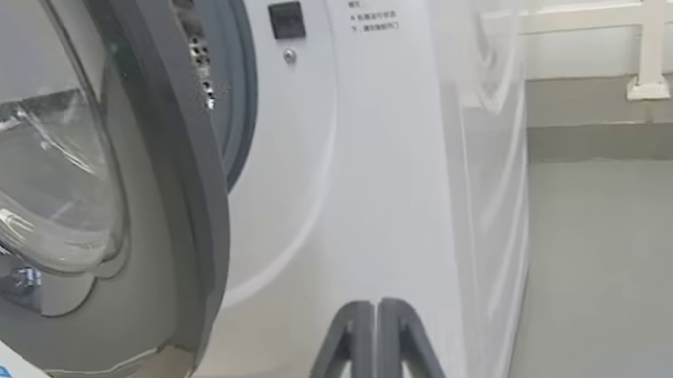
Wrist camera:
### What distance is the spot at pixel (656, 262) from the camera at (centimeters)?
About 81.2 cm.

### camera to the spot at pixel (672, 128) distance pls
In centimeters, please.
Depth: 100.2 cm.

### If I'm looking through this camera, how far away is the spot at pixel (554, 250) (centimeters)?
Estimated at 87.6 cm.

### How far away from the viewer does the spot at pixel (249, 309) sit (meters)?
Approximately 0.513 m.

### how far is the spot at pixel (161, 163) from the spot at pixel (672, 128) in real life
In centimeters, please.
Estimated: 95.1 cm.

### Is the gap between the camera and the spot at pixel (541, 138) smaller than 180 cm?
yes

